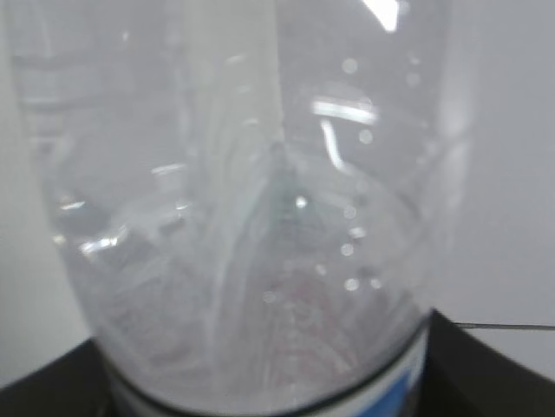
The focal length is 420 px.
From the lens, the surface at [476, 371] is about 2.6 inches away.
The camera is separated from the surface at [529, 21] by 11.6 inches.
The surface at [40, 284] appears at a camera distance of 9.1 inches.
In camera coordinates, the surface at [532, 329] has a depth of 13.0 inches.
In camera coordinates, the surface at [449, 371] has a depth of 2.6 inches.
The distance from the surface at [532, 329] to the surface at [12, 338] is 13.7 inches.
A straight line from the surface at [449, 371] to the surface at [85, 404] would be 2.1 inches long.
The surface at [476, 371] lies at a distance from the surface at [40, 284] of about 9.1 inches.
